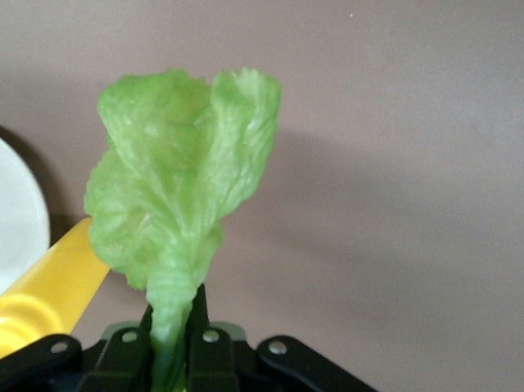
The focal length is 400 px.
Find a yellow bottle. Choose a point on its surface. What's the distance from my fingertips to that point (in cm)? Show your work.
Where the fingertips would meet: pixel (182, 308), depth ≈ 16.4 cm
Yellow bottle: pixel (46, 300), depth ≈ 22.5 cm
Forward = object depth - fingertip depth = 22.5 - 16.4 = 6.1 cm
Right of the fingertips ≈ -8.1 cm
Down from the fingertips ≈ 1.9 cm
Distance = √(forward² + right² + down²) = √(6.1² + (-8.1)² + 1.9²) = 10.3 cm
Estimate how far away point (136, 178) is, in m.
0.138
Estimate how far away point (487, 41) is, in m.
0.310
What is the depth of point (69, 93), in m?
0.333
